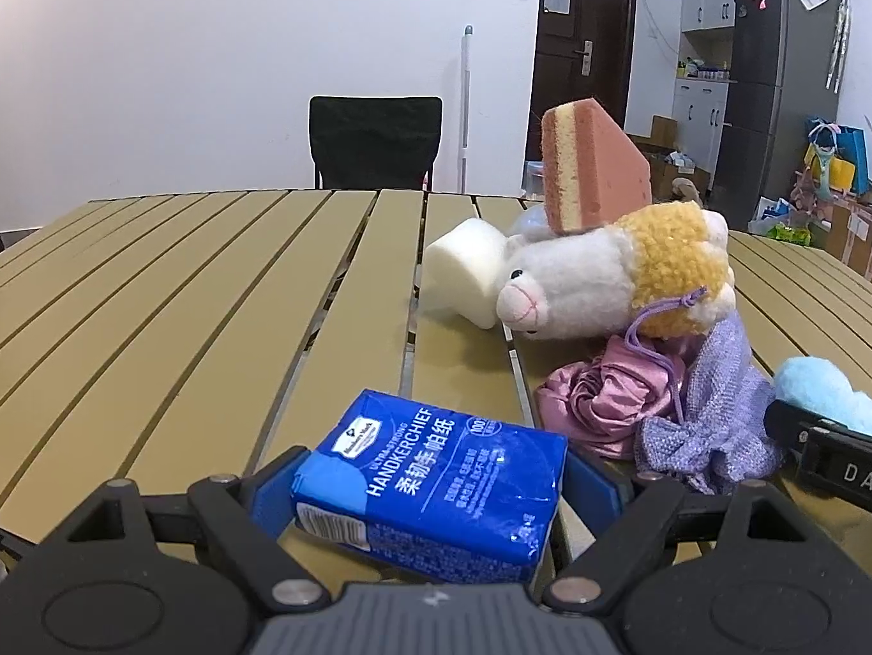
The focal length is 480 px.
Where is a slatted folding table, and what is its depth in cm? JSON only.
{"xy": [186, 306], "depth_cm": 29.7}
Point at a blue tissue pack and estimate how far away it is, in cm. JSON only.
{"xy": [435, 478], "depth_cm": 12.5}
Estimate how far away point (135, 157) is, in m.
1.631
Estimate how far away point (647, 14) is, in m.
3.100
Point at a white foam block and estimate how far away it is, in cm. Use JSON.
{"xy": [463, 268], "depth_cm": 25.5}
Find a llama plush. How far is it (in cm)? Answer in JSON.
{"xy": [613, 274], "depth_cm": 19.3}
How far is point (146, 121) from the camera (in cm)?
155.9
